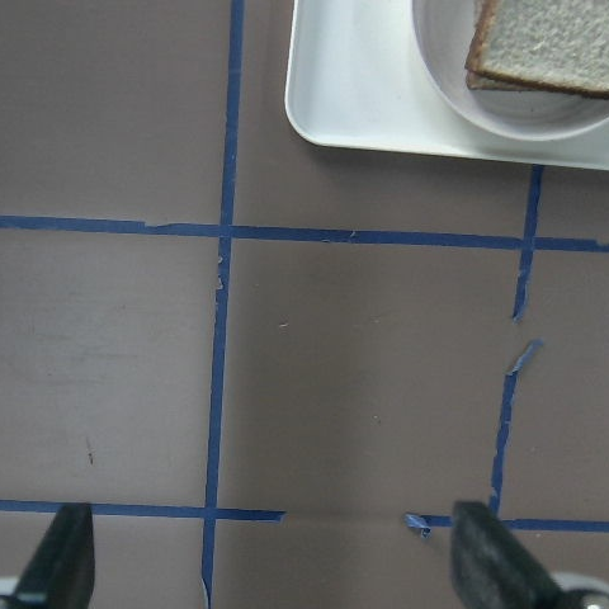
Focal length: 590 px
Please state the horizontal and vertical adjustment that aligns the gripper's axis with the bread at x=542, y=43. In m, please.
0.211 m right and 0.212 m up.
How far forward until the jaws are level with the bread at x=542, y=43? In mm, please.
~279 mm.
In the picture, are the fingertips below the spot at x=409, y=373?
Yes.
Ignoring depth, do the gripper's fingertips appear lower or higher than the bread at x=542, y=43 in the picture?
Lower.
